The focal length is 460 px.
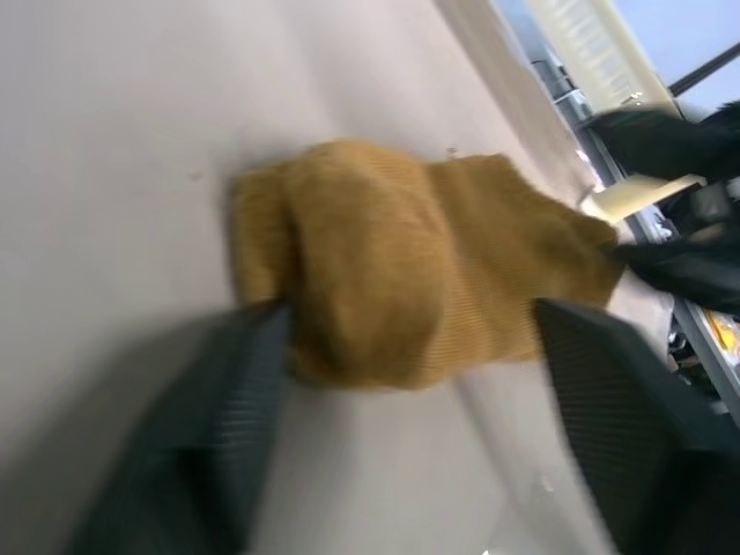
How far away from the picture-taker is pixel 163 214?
9.1 cm

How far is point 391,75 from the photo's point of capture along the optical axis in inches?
8.28

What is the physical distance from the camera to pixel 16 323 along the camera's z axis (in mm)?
65

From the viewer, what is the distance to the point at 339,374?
0.329 ft

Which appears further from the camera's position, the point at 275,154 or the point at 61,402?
the point at 275,154

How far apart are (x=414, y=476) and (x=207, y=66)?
117mm

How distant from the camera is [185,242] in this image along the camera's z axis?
9.1 cm

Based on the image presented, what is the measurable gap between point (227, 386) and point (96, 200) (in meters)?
0.044

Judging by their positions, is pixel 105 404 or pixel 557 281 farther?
pixel 557 281

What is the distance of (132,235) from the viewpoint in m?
0.084

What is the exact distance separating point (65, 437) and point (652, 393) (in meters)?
0.085

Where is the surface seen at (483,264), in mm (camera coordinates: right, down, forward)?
(40, -6, 164)

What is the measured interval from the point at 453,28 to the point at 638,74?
13.9 cm

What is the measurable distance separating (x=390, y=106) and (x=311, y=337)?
13.0cm

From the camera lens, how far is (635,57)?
12.70 inches

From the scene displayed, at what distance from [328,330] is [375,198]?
0.031 metres

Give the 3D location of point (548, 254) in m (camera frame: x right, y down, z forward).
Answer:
(0.071, -0.010, 0.183)

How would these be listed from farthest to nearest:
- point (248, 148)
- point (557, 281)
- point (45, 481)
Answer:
point (557, 281) > point (248, 148) > point (45, 481)

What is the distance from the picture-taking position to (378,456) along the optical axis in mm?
101

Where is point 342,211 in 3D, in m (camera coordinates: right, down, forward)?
(-0.006, -0.015, 0.102)

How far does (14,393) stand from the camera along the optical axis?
0.061 m

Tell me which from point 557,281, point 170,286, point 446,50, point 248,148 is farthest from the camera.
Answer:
point 446,50

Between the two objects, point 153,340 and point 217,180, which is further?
point 217,180
